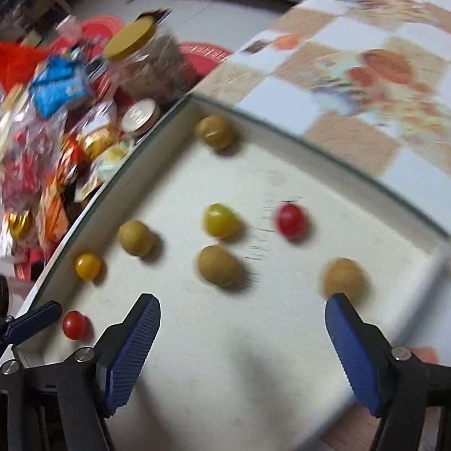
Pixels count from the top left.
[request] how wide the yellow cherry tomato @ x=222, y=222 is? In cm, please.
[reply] Somewhere near 2.3 centimeters.
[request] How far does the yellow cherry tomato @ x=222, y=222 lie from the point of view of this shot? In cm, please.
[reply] 17.0 centimeters or so.
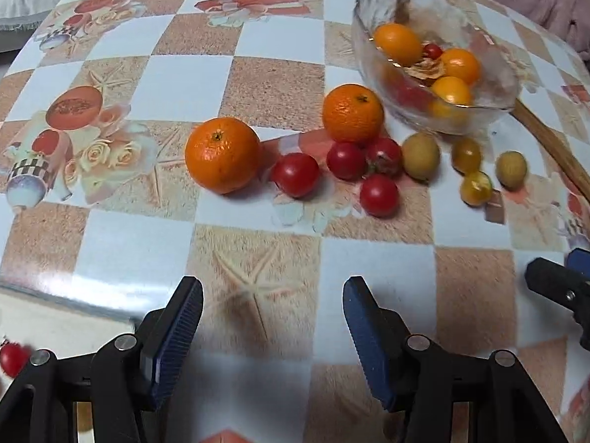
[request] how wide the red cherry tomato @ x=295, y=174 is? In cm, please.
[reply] Somewhere near 2.3 centimeters.
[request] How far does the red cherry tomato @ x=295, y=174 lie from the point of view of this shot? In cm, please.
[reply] 15.0 centimeters or so.
